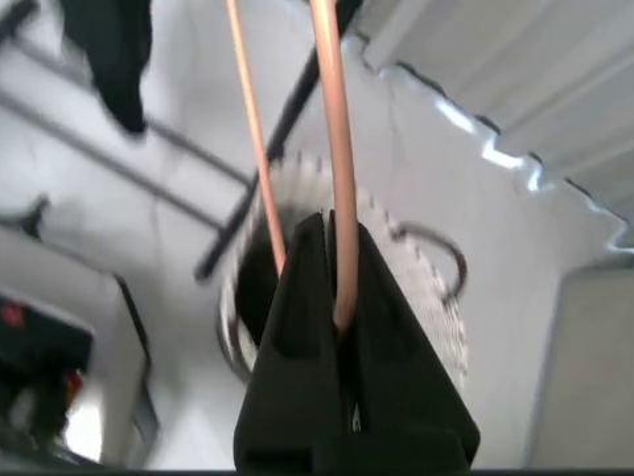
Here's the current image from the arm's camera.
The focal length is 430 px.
the surface at (209, 317) to the surface at (141, 251) dist	22.3 cm
the surface at (402, 202) distance from viewpoint	125.3 cm
farther from lens, the surface at (209, 317) or the surface at (495, 52)	the surface at (495, 52)
the surface at (612, 29) camera distance	99.3 cm
camera-to-surface at (593, 238) distance	148.5 cm
